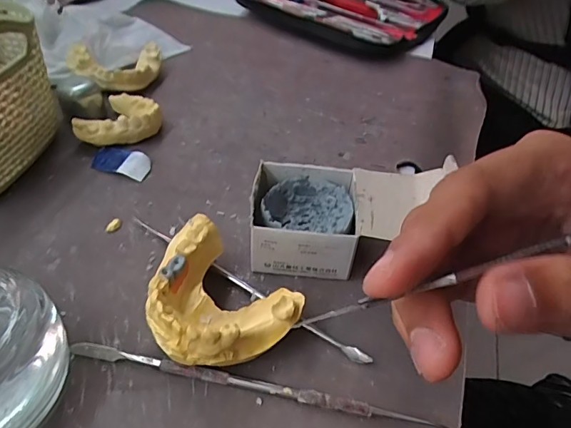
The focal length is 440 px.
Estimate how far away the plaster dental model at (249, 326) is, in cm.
20.4
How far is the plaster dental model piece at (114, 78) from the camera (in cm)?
36.6
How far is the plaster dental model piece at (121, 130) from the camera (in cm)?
31.8
